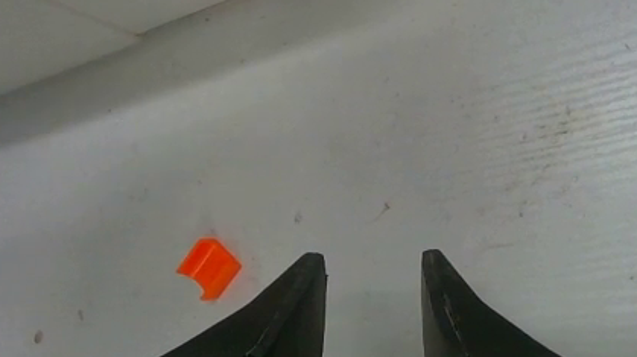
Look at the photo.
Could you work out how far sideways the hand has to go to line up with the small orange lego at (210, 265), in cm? 6.0 left
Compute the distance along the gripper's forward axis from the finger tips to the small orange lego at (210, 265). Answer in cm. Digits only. 3.5
